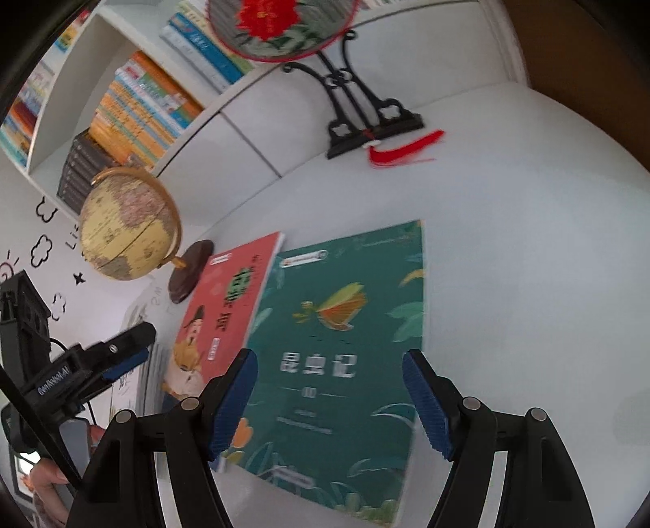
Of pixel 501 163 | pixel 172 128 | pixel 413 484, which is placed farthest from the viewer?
pixel 172 128

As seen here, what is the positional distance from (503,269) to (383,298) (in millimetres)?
92

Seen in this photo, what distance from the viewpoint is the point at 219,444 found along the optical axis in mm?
63

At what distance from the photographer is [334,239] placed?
24.4 cm

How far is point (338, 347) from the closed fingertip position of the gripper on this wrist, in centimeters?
5.2

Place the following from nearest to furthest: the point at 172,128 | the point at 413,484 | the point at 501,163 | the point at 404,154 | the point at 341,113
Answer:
the point at 413,484 → the point at 501,163 → the point at 404,154 → the point at 341,113 → the point at 172,128

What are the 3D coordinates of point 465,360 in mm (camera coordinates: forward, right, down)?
(133, 84, 44)

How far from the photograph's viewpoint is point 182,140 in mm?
329

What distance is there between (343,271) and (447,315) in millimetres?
97

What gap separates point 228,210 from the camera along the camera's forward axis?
0.470 metres

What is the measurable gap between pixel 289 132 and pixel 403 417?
0.417 meters

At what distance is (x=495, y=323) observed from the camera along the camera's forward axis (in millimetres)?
131

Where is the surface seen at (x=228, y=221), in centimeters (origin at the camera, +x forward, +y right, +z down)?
(45.3, -19.8, -13.0)

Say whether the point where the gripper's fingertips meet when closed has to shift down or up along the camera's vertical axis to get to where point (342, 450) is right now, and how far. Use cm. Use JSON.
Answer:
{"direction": "down", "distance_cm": 6.8}

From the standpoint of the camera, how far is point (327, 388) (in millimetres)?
167

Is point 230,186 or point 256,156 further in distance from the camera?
point 230,186

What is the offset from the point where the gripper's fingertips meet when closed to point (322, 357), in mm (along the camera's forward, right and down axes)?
(55, -6, 16)

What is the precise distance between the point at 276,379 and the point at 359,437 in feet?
0.286

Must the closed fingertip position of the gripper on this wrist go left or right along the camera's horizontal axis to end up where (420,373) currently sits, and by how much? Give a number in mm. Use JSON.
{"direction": "right", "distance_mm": 35}

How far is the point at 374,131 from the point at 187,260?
0.397m

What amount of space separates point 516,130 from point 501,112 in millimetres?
59

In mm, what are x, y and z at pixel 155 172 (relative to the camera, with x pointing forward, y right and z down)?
(366, -339, -229)

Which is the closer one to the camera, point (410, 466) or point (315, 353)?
point (410, 466)

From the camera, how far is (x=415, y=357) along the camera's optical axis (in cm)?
10.1

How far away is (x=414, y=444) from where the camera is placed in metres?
0.123

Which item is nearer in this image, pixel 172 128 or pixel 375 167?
pixel 375 167

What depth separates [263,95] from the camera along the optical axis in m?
0.295
